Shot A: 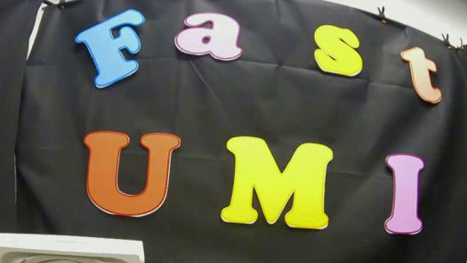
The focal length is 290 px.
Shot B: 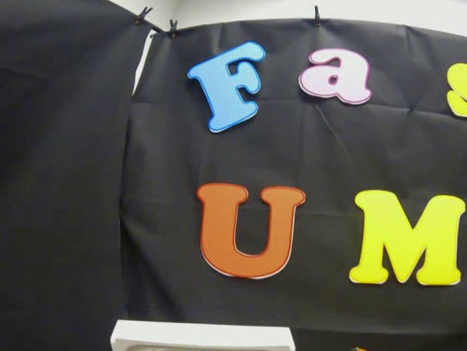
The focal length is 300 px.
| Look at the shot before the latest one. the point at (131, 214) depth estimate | 76.6 cm |
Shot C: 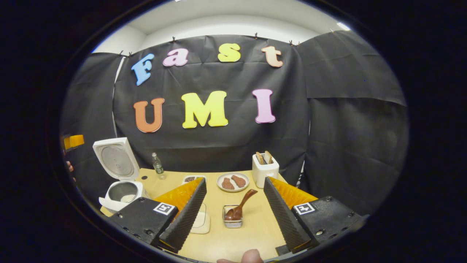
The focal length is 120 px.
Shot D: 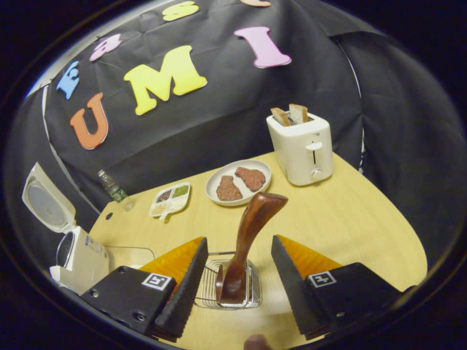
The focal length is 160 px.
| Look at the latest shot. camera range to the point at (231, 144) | 66.3 cm |
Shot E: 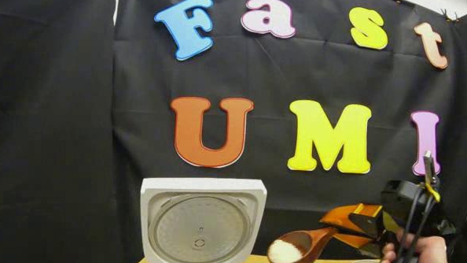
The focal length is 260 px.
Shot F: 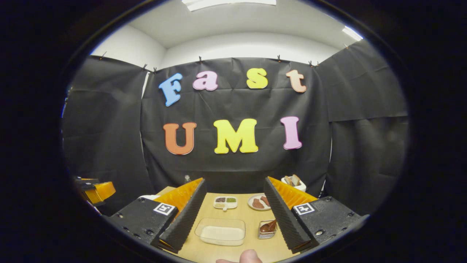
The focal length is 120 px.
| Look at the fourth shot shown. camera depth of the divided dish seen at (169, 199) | 51.4 cm |
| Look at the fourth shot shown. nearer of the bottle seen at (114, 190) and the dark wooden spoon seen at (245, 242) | the dark wooden spoon |
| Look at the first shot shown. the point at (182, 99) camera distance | 87.1 cm |
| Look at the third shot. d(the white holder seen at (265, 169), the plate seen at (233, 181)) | 23.8 cm |
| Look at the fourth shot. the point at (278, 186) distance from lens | 39.9 cm |
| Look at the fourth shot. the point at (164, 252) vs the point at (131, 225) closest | the point at (164, 252) |
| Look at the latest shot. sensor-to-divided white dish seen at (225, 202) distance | 67.9 cm |
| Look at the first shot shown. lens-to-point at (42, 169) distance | 76.9 cm |
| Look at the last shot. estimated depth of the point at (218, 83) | 100.7 cm |
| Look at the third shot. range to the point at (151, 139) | 81.1 cm |
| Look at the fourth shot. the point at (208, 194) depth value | 42.9 cm |
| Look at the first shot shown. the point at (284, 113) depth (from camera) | 86.7 cm |
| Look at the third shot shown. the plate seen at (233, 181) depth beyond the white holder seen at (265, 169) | 11.1 cm |
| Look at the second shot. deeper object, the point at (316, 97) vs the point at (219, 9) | the point at (219, 9) |
